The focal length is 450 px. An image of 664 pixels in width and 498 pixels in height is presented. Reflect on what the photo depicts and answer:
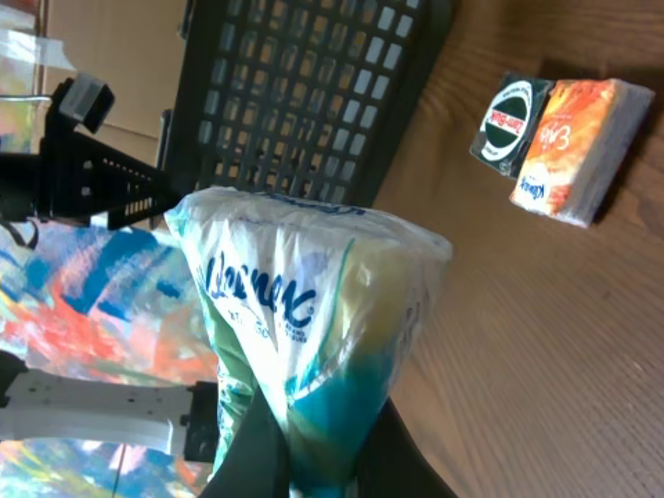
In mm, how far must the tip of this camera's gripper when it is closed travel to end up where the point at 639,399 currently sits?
180

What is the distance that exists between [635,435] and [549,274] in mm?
98

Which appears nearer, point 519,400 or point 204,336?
point 519,400

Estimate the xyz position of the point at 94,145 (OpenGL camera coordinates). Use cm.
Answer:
(-18.8, 8.1, -34.3)

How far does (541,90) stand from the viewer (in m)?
0.28

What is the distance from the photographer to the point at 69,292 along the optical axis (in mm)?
1044

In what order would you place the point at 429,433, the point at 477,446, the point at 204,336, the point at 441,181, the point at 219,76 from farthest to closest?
1. the point at 204,336
2. the point at 219,76
3. the point at 441,181
4. the point at 429,433
5. the point at 477,446

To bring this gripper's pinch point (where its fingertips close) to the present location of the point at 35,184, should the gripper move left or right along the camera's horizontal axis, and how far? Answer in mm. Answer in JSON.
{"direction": "left", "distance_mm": 238}

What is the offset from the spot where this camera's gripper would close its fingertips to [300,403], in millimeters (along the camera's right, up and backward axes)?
(1, 11, 26)

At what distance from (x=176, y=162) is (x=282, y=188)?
0.14 metres

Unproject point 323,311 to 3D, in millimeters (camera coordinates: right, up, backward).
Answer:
(-1, -10, -69)

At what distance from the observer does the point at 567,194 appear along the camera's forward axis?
239 millimetres

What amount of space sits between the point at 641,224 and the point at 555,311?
65 mm

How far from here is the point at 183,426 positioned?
1.603 feet

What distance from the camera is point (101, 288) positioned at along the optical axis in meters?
1.05

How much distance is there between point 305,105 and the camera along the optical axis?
51.9cm

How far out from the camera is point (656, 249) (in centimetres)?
21.4

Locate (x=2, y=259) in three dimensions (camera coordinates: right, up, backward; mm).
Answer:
(-768, -24, -995)

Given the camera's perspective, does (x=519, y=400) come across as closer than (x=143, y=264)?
Yes

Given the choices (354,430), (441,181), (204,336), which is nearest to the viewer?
(354,430)

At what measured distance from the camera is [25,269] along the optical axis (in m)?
1.01

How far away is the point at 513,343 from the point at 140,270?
37.35 inches

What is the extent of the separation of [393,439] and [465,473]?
0.894 feet

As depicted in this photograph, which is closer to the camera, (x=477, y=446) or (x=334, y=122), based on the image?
(x=477, y=446)

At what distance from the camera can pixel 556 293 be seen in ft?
0.86

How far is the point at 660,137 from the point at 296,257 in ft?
0.76

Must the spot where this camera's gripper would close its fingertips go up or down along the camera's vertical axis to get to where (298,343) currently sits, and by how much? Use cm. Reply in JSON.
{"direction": "up", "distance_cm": 2.0}
